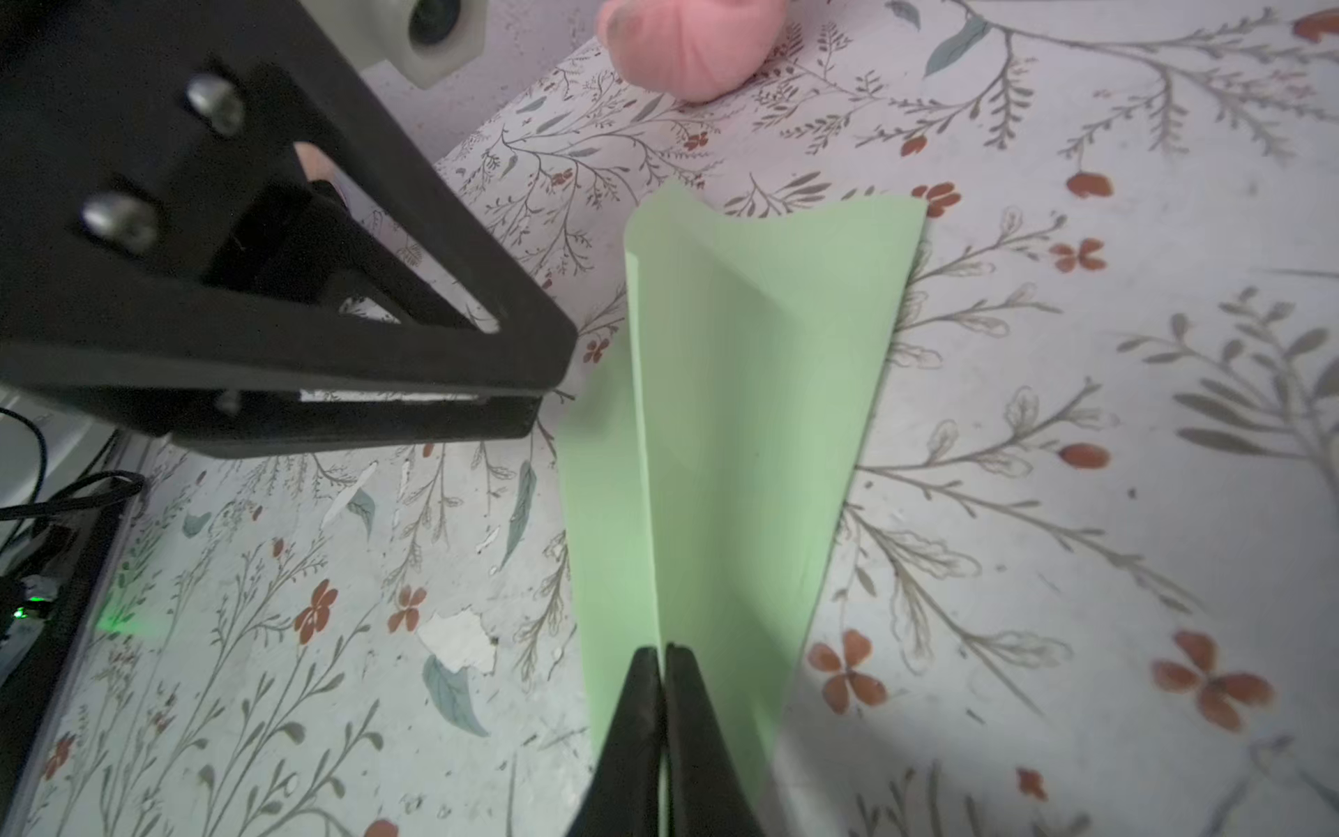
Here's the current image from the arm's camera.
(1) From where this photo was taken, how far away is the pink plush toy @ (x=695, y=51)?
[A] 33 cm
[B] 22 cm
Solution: [B] 22 cm
